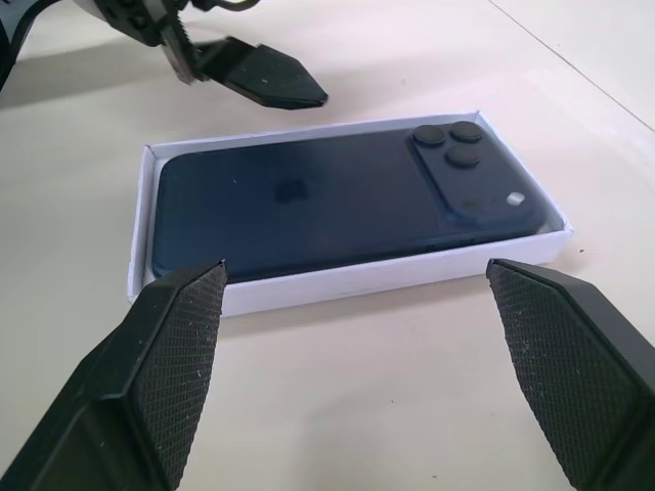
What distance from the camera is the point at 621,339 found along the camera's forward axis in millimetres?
63

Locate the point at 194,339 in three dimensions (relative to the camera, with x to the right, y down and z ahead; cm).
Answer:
(-2.5, 1.8, 7.8)

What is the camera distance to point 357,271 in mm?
162

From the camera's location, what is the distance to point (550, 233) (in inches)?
7.03

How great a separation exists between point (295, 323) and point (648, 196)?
0.687 feet

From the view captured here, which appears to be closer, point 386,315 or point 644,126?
point 386,315

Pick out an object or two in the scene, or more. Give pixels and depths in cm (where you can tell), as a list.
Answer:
- phone (338, 199)
- white box (348, 281): 16.7 cm

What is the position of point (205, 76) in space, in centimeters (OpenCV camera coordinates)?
(-6.3, -9.1, 21.6)

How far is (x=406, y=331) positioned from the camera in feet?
0.54

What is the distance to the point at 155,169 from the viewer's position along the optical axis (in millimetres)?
209

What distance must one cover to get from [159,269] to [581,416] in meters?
0.13

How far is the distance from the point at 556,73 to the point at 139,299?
351mm

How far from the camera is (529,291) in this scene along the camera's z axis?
3.29 inches

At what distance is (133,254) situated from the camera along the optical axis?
0.557ft

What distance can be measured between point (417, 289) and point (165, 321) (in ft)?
0.44

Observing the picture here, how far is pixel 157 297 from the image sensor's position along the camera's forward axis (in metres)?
0.07

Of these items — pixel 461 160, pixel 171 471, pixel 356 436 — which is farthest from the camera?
pixel 461 160

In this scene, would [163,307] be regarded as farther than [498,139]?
No
